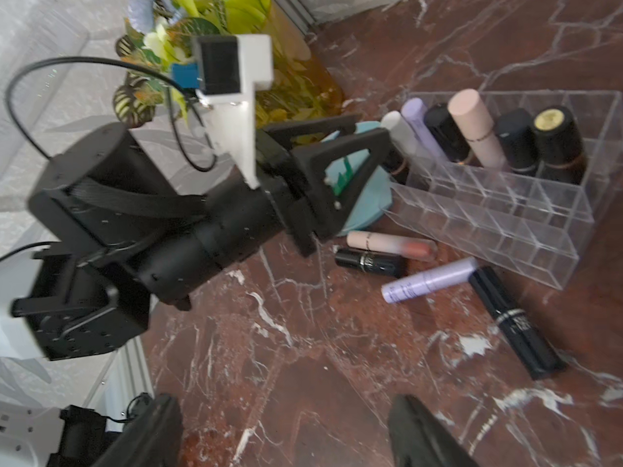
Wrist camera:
> Need the left-right offset of the organizer at [499, 233] wrt the fingertips. No need to be exact.
To line the gripper up with the organizer at [499, 233], it needs to move 0.17 m right.
> Does reaching the black tube at [532, 347] mean moving the hand left or right?
The side of the gripper that the black tube at [532, 347] is on is the right.
> How far do the fingertips need to slide left or right to match up with the lilac tube at [427, 282]? No need to be exact.
The horizontal offset in the image from the tool tip to the lilac tube at [427, 282] is 0.12 m right.
> fingertips to the black tube at [532, 347], forward component along the tool axis only? No need to be exact.
Only counting the approach direction, the black tube at [532, 347] is forward of the fingertip plane by 0.10 m.
> Please tell me the depth of the lilac tube at [427, 282] as seen from the camera. No need to be exact.
The scene depth at the lilac tube at [427, 282] is 0.28 m.
